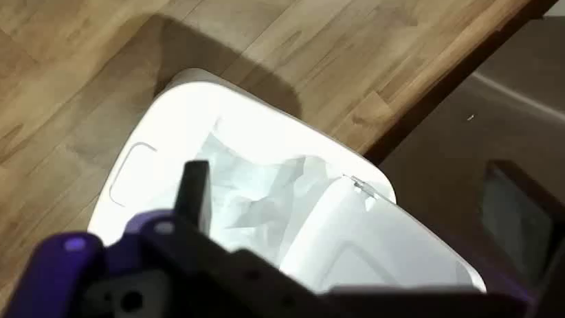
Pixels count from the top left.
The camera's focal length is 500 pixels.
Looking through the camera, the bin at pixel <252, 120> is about 63.6 centimeters away.
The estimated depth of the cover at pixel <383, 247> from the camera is 65.2 centimeters.
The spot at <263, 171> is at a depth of 93.8 centimeters.
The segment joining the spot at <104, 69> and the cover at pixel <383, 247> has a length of 79.3 centimeters.
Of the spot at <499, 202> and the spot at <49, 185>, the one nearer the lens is the spot at <499, 202>.
